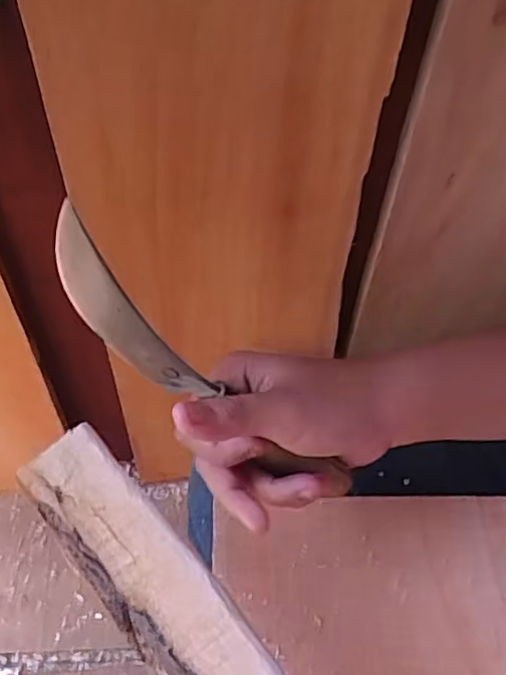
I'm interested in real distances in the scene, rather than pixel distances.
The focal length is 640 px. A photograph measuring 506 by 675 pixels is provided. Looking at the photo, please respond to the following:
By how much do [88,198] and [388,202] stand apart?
0.561 ft

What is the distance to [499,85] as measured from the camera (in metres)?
0.328

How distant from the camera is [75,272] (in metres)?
0.238

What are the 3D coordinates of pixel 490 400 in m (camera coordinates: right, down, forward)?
(0.120, 0.033, 0.339)

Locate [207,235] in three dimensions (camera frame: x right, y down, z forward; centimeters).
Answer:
(-2.8, -6.0, 37.9)

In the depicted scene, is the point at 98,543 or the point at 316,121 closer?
the point at 98,543

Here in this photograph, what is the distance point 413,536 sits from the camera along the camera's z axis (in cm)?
38.9

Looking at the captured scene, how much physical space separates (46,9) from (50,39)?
0.49 inches

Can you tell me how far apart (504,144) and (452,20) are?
0.272 ft

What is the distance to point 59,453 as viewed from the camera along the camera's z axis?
29.8 centimetres

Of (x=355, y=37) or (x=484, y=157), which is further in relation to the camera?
(x=484, y=157)

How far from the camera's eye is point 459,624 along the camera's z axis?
1.164 feet

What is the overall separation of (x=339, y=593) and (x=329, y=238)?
0.207m

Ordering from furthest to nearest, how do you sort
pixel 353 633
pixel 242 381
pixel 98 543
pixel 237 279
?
pixel 237 279
pixel 353 633
pixel 242 381
pixel 98 543

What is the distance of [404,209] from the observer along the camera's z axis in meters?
0.381

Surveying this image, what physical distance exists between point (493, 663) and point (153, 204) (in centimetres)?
30.5

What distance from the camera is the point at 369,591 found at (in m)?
0.367

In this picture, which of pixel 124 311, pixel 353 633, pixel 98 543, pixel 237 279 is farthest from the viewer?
pixel 237 279

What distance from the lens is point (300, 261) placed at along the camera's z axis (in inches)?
15.93

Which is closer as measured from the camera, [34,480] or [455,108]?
[34,480]

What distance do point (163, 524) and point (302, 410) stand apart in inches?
3.22

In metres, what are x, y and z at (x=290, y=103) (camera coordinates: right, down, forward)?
(0.016, -0.109, 0.310)

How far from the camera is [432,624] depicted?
13.97 inches
